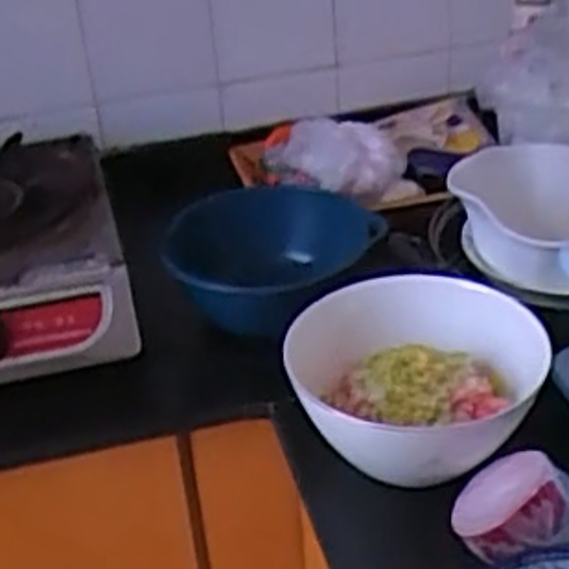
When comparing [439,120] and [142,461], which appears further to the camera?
[439,120]

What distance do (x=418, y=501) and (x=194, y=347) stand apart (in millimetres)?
308

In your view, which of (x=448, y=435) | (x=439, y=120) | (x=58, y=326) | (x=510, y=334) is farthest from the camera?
(x=439, y=120)

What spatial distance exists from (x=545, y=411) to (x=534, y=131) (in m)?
0.447

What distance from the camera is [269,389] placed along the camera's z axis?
96.1 centimetres

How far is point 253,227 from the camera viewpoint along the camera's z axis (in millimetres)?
1195

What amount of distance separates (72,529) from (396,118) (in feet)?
2.433

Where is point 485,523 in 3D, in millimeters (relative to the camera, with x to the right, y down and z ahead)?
(145, 173, 732)

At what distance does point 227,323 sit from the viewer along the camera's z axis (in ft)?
3.373

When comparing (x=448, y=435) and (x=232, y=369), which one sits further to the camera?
(x=232, y=369)

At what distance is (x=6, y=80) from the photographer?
1367 millimetres

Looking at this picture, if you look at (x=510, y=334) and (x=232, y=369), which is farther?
(x=232, y=369)

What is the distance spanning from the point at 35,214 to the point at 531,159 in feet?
1.812

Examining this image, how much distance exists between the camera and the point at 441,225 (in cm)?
111.9

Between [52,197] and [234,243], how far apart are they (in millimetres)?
211

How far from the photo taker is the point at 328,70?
148.7 centimetres

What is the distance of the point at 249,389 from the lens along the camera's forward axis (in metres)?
0.980

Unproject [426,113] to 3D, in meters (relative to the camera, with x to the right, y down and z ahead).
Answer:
(0.193, -0.230, 1.428)

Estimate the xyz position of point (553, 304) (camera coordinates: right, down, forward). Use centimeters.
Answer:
(25.0, 2.0, 96.1)

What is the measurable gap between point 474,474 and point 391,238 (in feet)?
1.120

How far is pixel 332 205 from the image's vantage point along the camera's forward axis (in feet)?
3.762

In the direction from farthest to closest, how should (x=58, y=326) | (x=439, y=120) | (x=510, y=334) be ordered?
(x=439, y=120) → (x=58, y=326) → (x=510, y=334)

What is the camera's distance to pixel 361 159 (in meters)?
1.278
